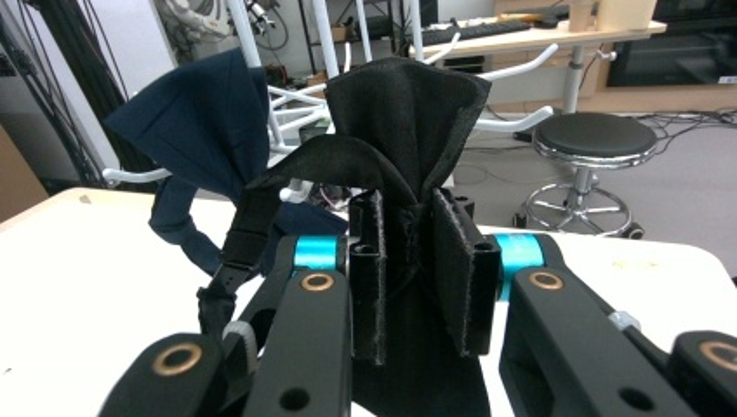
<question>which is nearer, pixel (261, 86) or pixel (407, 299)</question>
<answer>Pixel (407, 299)</answer>
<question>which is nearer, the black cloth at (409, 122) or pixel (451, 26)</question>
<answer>The black cloth at (409, 122)</answer>
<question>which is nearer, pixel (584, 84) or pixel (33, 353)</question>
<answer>Pixel (33, 353)</answer>
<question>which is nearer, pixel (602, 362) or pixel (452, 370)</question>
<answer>Pixel (602, 362)</answer>
